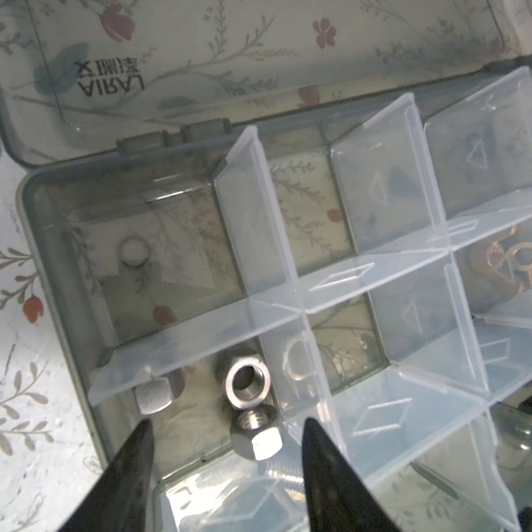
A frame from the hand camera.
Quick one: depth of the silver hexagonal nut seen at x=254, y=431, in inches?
That's 5.3in.
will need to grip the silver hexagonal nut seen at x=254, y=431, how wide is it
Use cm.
It measures about 2.3cm.
